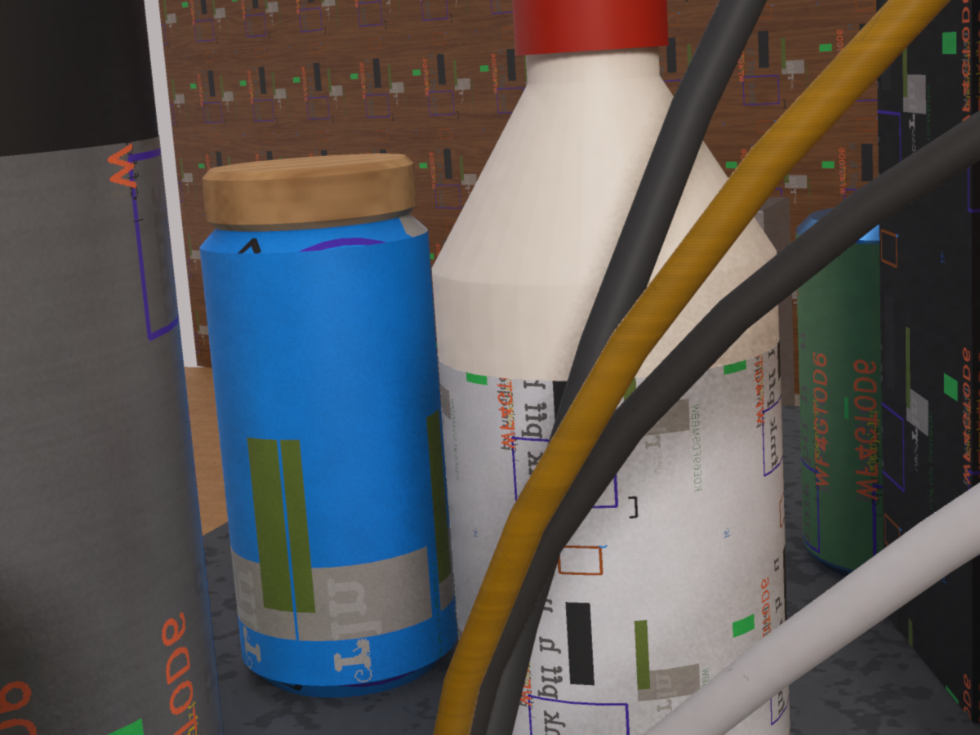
deeper object, the spot at (667, 424) vs the spot at (939, 505) = the spot at (939, 505)
the spot at (848, 322)–the jar near (329, 420) distance = 0.161 meters
sensor-to-jar near (329, 420) distance = 0.382 meters
deeper object, the spot at (791, 116) vs the spot at (848, 322) = the spot at (848, 322)
